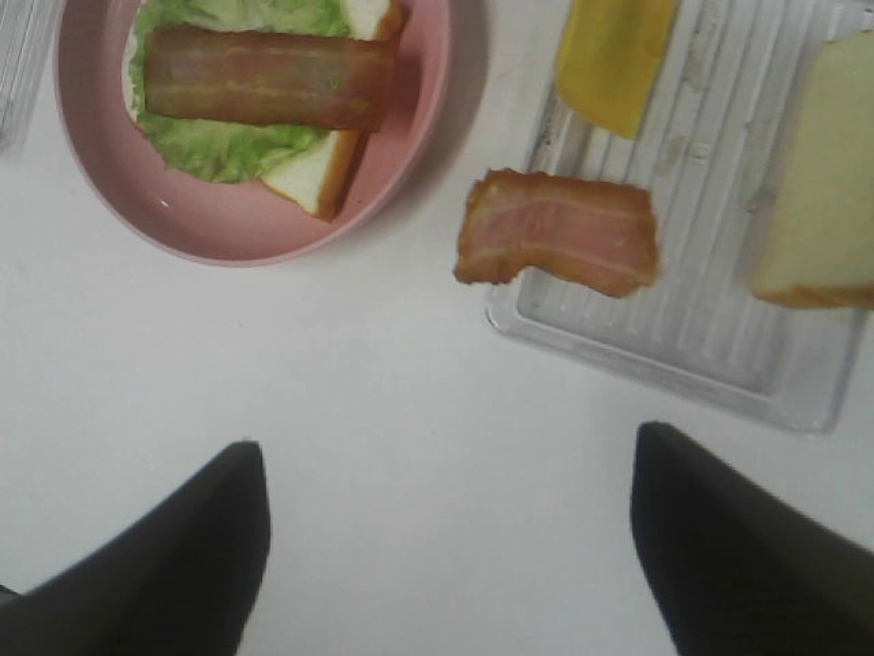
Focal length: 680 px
What move in the plane normal to the approach direction makes the tool tip face the bacon strip at pixel 256,78 head-on?

Move 7.9 cm left and 5.6 cm up.

How far is the bacon strip at pixel 256,78 beyond where the jaws currently end, along the gripper axis?

About 23.4 cm, forward only.

